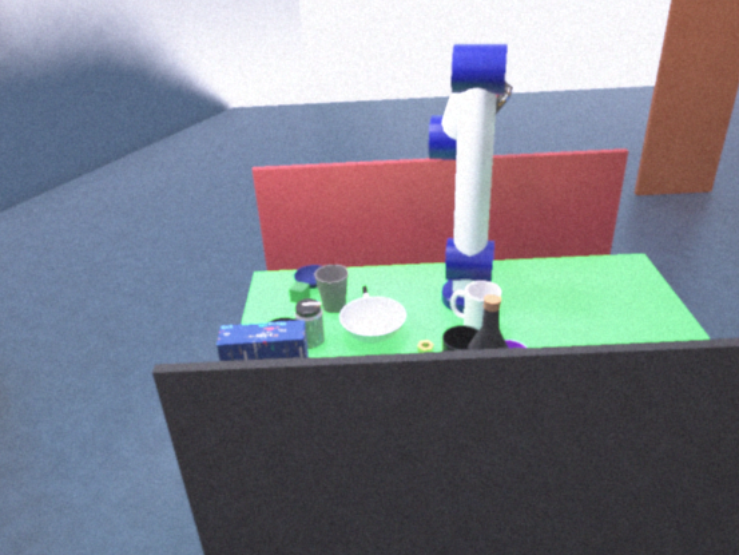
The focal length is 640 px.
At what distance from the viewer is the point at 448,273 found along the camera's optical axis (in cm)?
156.3

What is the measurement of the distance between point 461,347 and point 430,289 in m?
0.31

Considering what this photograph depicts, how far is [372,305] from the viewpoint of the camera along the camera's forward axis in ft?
5.22

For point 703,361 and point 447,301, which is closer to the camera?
point 703,361

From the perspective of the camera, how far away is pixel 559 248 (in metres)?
2.08

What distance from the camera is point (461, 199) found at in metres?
1.49

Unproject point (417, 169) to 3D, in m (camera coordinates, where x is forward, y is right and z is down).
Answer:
(1.924, 0.145, -0.327)

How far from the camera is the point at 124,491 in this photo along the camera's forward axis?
2.17 meters

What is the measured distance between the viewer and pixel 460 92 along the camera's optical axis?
4.521 ft

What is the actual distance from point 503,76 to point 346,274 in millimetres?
603

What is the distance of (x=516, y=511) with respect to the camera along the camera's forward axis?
1171 mm

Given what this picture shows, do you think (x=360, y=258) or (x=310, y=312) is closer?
(x=310, y=312)

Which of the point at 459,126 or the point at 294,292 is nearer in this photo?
the point at 459,126

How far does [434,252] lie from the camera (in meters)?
2.08

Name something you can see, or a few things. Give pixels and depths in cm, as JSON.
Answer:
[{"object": "jar", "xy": [312, 321], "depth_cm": 146.4}, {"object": "bowl", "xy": [373, 318], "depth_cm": 158.6}, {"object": "cup", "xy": [333, 290], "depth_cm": 158.0}]

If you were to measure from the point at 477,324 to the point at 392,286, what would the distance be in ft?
1.02

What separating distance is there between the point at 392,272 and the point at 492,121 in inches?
21.54

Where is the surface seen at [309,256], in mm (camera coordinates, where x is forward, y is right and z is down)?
(2077, -196, -70)
